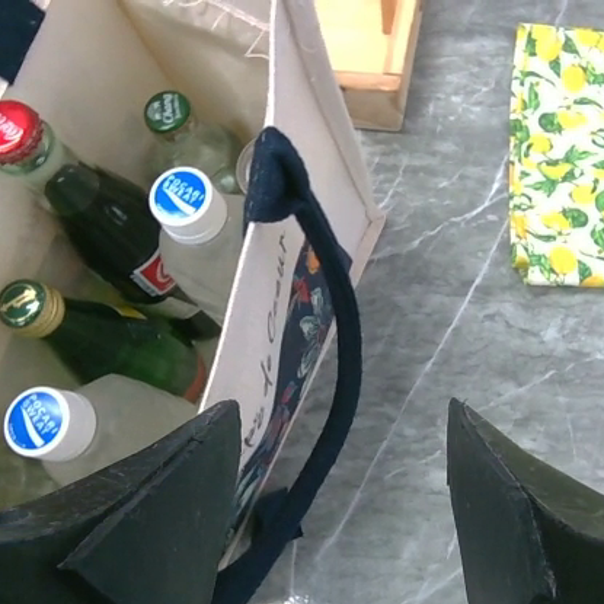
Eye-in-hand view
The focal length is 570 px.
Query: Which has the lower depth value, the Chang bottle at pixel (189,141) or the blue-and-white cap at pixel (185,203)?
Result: The blue-and-white cap
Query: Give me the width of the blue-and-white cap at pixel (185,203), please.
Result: 2.9 centimetres
